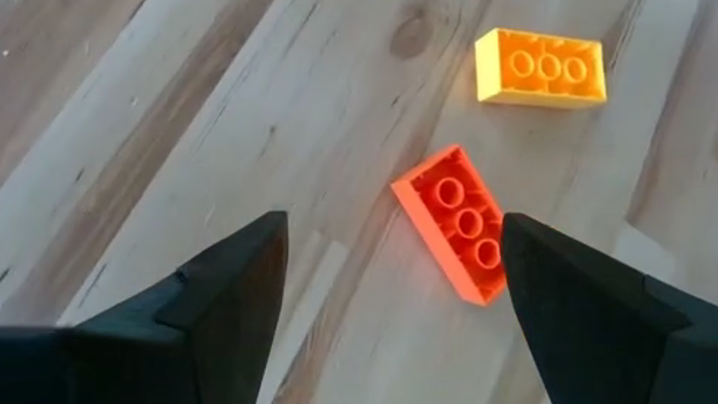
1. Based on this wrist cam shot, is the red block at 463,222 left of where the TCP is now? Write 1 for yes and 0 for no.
0
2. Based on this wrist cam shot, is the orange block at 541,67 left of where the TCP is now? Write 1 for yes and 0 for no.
0
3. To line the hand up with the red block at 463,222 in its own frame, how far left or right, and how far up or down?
right 1.4 inches / down 1.9 inches
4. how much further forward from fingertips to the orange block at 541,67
5.8 inches
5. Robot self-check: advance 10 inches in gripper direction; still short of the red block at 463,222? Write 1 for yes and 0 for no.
0
